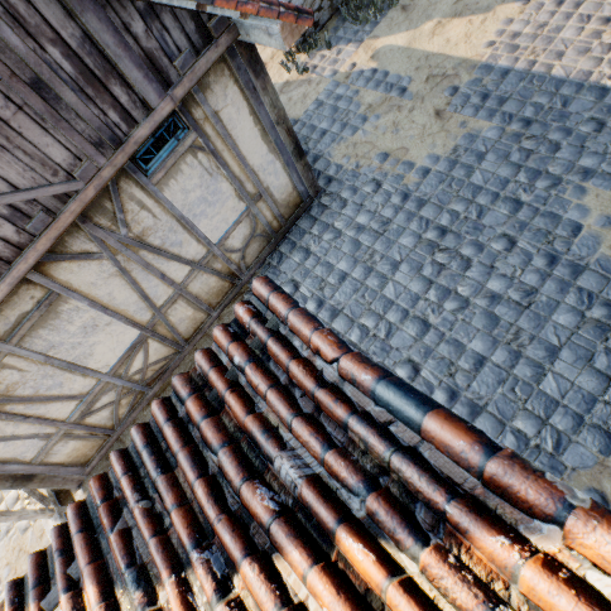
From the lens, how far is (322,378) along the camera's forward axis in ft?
6.18

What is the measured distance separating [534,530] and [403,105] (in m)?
6.69

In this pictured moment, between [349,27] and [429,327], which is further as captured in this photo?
[349,27]

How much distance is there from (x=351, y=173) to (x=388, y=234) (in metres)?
1.31

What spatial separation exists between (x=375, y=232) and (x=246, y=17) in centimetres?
344

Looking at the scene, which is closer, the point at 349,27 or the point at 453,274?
the point at 453,274

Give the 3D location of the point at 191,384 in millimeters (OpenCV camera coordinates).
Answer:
(-662, 446, 2295)

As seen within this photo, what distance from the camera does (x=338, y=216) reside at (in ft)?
20.3

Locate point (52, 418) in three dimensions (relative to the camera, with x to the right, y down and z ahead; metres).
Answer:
(-3.15, 1.39, 4.83)

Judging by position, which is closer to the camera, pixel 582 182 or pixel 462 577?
pixel 462 577

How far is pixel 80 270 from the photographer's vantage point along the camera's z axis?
404 cm

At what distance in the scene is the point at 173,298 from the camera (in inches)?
207

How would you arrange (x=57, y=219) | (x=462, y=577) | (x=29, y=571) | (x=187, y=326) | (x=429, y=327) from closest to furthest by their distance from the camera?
(x=462, y=577) < (x=29, y=571) < (x=57, y=219) < (x=429, y=327) < (x=187, y=326)

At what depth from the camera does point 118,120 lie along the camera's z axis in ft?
10.7

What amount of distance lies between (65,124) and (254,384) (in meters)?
2.63

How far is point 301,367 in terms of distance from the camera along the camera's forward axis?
1934 millimetres

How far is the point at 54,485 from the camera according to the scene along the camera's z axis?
5.47m

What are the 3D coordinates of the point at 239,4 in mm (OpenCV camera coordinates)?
(-501, -2264, 2853)

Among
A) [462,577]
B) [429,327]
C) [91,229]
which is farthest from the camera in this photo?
[429,327]

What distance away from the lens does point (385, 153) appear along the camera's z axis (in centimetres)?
633

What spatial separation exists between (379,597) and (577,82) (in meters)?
6.91

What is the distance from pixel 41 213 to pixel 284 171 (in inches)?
130

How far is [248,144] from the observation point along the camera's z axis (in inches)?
190
